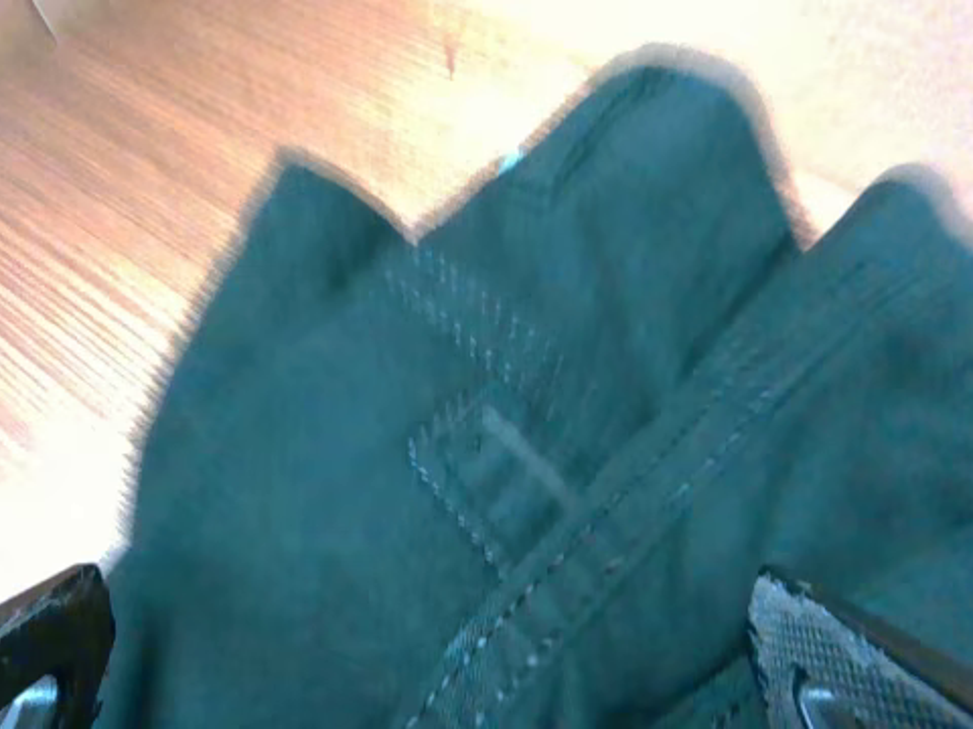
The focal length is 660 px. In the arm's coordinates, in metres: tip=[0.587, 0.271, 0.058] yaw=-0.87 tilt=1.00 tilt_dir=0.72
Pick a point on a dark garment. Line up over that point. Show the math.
Dark garment: pixel (592, 322)
Where the gripper would land: (440, 660)
Gap right in the image ≈ 0.030 m
Gap up in the image ≈ 0.053 m
Image right, in the arm's axes = (cos(yaw), sin(yaw)) = (cos(-0.87), sin(-0.87)) = (0.645, -0.764)
Image up, in the arm's axes = (-sin(yaw), cos(yaw)) = (0.764, 0.645)
Move = gap right · image right + gap up · image up = 0.030 · (0.645, -0.764) + 0.053 · (0.764, 0.645) = (0.060, 0.011) m
New position = tip + move = (0.587, 0.271) + (0.060, 0.011) = (0.647, 0.282) m
Length of the move = √(0.060² + 0.011²) = 0.061 m
Already lined up (within 0.02 m)? 0.061 ≥ 0.02, so no
